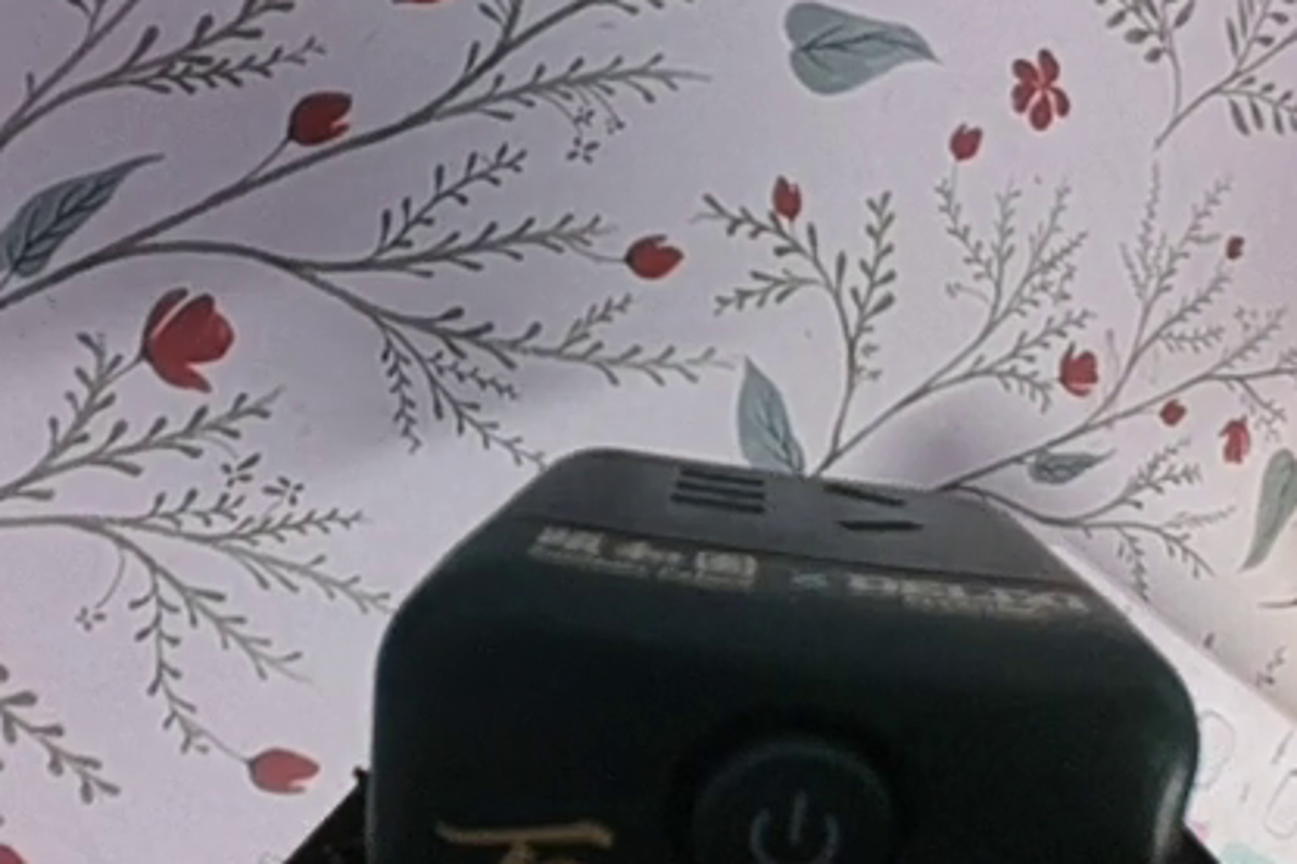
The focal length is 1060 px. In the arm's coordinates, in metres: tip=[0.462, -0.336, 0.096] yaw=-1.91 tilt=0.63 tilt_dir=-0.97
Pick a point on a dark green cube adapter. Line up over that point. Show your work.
Dark green cube adapter: at (781, 750)
Where the gripper would land: (744, 820)
Offset right in the image ≈ -0.011 m (as if seen from straight overhead; perspective puts the point's pixel right of the landing spot)
Offset up in the image ≈ 0.023 m
Image right, in the arm's axes = (cos(yaw), sin(yaw)) = (cos(-1.91), sin(-1.91)) = (-0.333, -0.943)
Image up, in the arm's axes = (-sin(yaw), cos(yaw)) = (0.943, -0.333)
Move = offset right * image right + offset up * image up = -0.011 * (-0.333, -0.943) + 0.023 * (0.943, -0.333) = (0.025, 0.003) m
Target = tip + move = (0.462, -0.336) + (0.025, 0.003) = (0.487, -0.333) m
Distance to move = sqrt(0.025^2 + 0.003^2) = 0.025 m
Lined up to begin with (within 0.02 m)? 0.025 >= 0.02, so no
